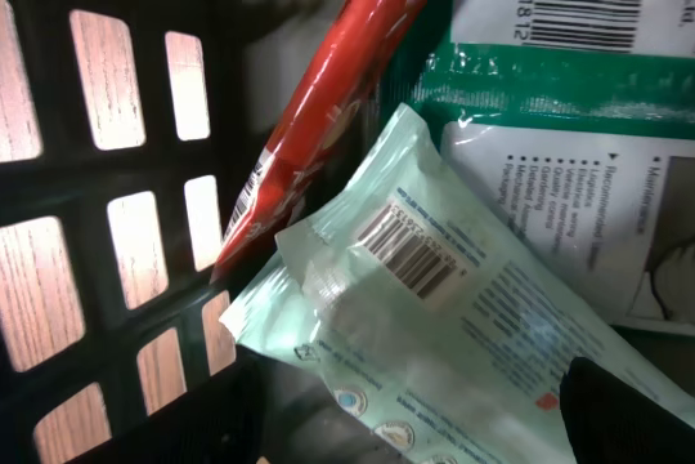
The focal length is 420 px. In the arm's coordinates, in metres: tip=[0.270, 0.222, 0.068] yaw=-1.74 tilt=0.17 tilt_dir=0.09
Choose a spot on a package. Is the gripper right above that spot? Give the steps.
Package: at (404, 300)
Where the gripper would land: (411, 317)
Gap right in the image ≈ -0.002 m
Gap up in the image ≈ 0.005 m
Image right, in the arm's axes = (cos(yaw), sin(yaw)) = (cos(-1.74), sin(-1.74)) = (-0.168, -0.986)
Image up, in the arm's axes = (-sin(yaw), cos(yaw)) = (0.986, -0.168)
Move = gap right × image right + gap up × image up = -0.002 × (-0.168, -0.986) + 0.005 × (0.986, -0.168) = (0.005, 0.001) m
Goal = tip + move = (0.270, 0.222) + (0.005, 0.001) = (0.275, 0.223) m
Distance to move = √(0.005² + 0.001²) = 0.005 m
Lined up (within 0.02 m)? 0.005 < 0.02, so yes
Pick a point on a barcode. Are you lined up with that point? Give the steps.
Barcode: at (579, 25)
Where the gripper would land: (411, 317)
Gap right in the image ≈ 0.042 m
Gap up in the image ≈ 0.080 m
Image right, in the arm's axes = (cos(yaw), sin(yaw)) = (cos(-1.74), sin(-1.74)) = (-0.168, -0.986)
Image up, in the arm's axes = (-sin(yaw), cos(yaw)) = (0.986, -0.168)
Move = gap right × image right + gap up × image up = 0.042 × (-0.168, -0.986) + 0.080 × (0.986, -0.168) = (0.072, -0.055) m
Goal = tip + move = (0.270, 0.222) + (0.072, -0.055) = (0.342, 0.167) m
Distance to move = √(0.072² + (-0.055)²) = 0.091 m
Lined up (within 0.02 m)? 0.091 ≥ 0.02, so no
